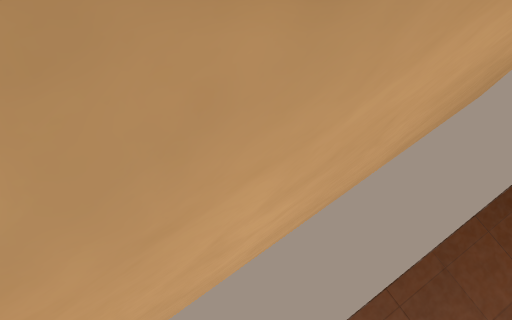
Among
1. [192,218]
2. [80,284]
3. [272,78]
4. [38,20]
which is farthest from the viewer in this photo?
[192,218]

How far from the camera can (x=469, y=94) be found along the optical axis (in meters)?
2.207

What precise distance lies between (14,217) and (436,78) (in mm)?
975

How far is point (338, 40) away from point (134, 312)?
102.5 cm

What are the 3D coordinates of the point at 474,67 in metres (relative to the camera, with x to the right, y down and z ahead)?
(0.655, -0.277, 1.366)

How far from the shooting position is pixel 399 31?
0.547m

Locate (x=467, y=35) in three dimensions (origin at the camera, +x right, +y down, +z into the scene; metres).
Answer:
(0.394, -0.232, 0.849)

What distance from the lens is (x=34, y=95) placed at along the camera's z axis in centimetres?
23.2

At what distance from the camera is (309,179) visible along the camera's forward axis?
45.99 inches

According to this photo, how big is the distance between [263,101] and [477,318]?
8.297ft

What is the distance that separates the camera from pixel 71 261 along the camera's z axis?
0.503 meters

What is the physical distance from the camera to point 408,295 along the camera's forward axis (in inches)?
97.97

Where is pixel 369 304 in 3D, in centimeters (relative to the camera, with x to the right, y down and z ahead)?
(61.0, 77.7, 245.2)

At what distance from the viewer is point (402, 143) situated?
7.113 feet

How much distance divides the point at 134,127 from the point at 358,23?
0.787 feet

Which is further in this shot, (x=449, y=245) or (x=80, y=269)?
(x=449, y=245)

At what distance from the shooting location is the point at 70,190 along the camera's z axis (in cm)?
35.1

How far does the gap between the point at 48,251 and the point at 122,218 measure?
0.081 meters

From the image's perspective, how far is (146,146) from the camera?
37.1 centimetres

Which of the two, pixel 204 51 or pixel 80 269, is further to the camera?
pixel 80 269

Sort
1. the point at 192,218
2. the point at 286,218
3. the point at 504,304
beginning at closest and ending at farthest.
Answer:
the point at 192,218
the point at 286,218
the point at 504,304

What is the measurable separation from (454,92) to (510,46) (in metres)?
0.226

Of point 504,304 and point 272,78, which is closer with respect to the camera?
point 272,78
